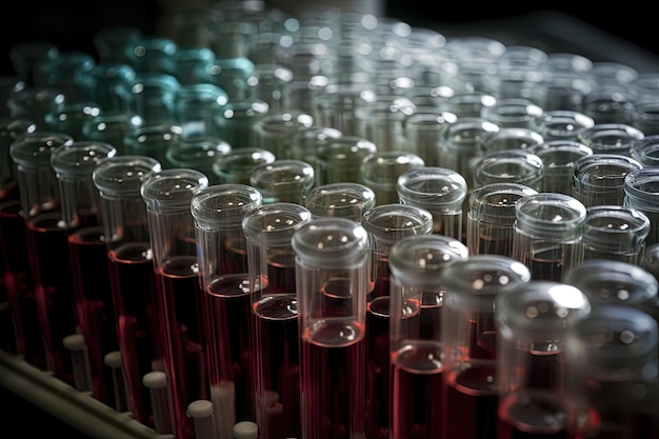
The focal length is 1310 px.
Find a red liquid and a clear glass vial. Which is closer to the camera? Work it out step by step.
Red liquid: pixel (136, 320), depth: about 38.2 cm
Clear glass vial: pixel (548, 234), depth: about 32.7 cm
Compare the depths: 32.7 < 38.2
Answer: clear glass vial
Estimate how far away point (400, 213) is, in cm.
34.1
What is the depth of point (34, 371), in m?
0.42
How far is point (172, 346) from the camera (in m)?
0.37
